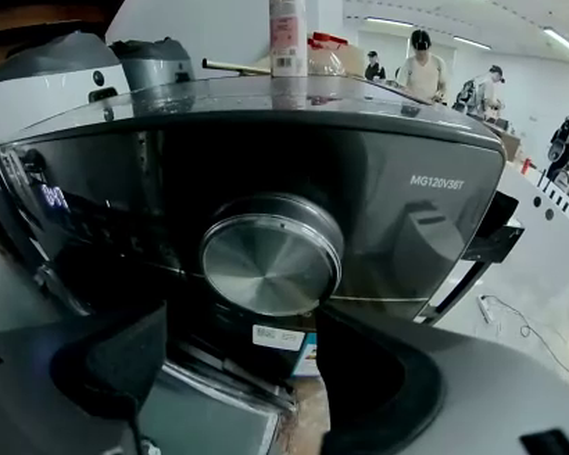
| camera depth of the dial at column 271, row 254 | 0.083 m |
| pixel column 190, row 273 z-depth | 0.121 m |
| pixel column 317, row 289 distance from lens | 0.097 m |
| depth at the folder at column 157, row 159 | can't see any folder |
